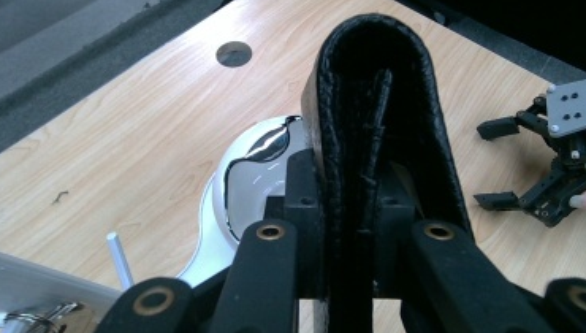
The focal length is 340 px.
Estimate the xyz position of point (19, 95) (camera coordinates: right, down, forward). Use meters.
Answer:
(-0.894, -0.231, 1.120)

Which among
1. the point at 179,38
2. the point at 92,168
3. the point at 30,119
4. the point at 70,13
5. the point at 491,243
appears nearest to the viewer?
the point at 491,243

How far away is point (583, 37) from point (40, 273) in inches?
64.22

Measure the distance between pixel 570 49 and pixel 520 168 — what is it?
4.042 ft

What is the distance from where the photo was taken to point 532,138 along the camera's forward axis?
409 mm

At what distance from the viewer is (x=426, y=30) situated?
497 millimetres

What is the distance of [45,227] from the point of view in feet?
1.147

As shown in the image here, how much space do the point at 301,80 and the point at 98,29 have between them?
1185 millimetres

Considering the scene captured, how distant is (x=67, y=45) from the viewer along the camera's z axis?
123.1 centimetres

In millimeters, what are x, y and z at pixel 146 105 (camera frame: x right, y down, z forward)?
(-180, -75, 422)

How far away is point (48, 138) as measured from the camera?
1.304 feet

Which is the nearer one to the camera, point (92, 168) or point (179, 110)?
point (92, 168)

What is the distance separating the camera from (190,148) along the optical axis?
0.395 meters

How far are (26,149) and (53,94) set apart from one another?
91.1 cm

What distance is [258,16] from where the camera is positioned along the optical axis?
19.70 inches

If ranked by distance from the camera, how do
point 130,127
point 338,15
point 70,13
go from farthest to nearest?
point 70,13 > point 338,15 > point 130,127

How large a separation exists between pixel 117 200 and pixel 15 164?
0.131m

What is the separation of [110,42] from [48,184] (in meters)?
1.080

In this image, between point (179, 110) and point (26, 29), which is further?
point (26, 29)

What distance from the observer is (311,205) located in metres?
0.082

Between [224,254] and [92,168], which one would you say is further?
[92,168]

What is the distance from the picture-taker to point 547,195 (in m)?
0.317

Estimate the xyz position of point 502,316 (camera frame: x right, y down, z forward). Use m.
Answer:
(0.032, 0.023, 0.052)
